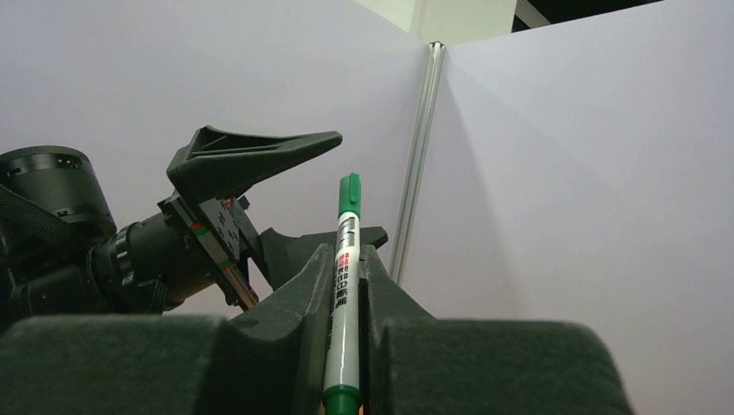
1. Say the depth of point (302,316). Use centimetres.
Around 7.8 centimetres.
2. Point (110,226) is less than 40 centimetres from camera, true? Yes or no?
Yes.
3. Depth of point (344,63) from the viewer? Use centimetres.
Around 63.5 centimetres.
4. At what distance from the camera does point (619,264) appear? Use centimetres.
Around 44.7 centimetres.
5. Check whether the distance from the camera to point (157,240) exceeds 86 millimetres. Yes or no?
Yes.
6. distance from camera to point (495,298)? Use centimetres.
Around 57.4 centimetres.
